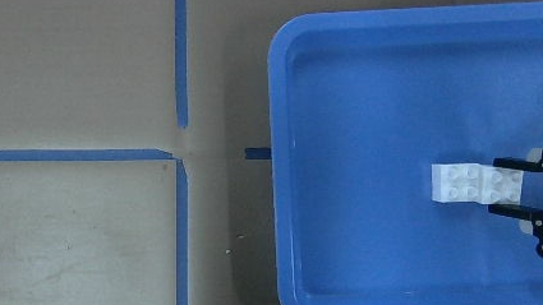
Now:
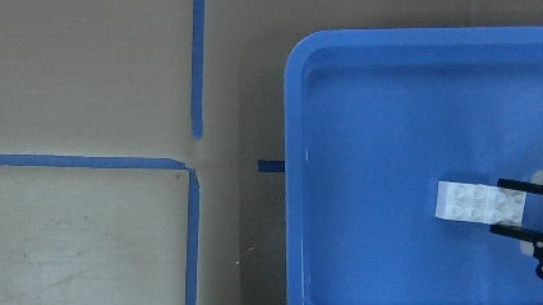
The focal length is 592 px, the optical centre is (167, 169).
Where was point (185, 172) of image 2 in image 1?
[172, 162]
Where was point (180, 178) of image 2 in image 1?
[167, 168]
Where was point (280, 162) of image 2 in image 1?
[266, 149]
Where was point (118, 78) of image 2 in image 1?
[101, 70]
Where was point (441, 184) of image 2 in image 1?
[435, 166]
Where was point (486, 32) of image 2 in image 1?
[470, 10]
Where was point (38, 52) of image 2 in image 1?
[21, 47]
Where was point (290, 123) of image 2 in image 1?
[275, 109]
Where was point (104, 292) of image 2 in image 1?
[95, 286]
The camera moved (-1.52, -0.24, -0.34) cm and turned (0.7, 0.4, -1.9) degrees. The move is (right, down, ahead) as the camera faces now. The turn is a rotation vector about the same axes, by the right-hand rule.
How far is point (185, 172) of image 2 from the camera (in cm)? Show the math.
Same point in image 1: (172, 162)
Lens distortion: small
Corrected for the turn = (172, 162) rotated by (-0.7, -0.4, 1.9) degrees = (168, 169)
Shift in x = 168 - 185 = -17 px
Pixels from centre = 168 - 167 = 1 px
Depth = (focal length × move right - pixels from centre × move ahead) / shift = (592 × (-1.52) - 1 × (-0.34)) / (-17) = (-899.84 - (-0.34)) / (-17) = -899.5 / (-17) = 52.9 cm
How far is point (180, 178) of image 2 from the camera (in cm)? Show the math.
Same point in image 1: (167, 168)
Lens distortion: small
Corrected for the turn = (167, 168) rotated by (-0.7, -0.4, 1.9) degrees = (163, 175)
Shift in x = 163 - 180 = -17 px
Pixels from centre = 163 - 167 = -4 px
Depth = (focal length × move right - pixels from centre × move ahead) / shift = (592 × (-1.52) - (-4) × (-0.34)) / (-17) = (-899.84 - 1.36) / (-17) = -901.2 / (-17) = 53.0 cm
